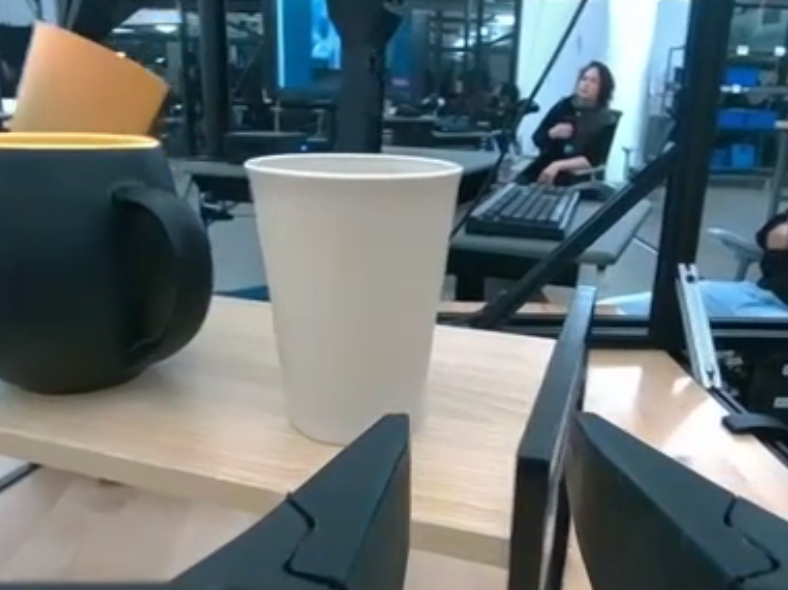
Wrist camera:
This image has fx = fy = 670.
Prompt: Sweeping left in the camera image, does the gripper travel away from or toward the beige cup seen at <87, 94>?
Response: toward

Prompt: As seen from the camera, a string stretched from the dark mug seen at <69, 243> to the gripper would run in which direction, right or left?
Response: right

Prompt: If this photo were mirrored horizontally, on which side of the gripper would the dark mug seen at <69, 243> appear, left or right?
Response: right

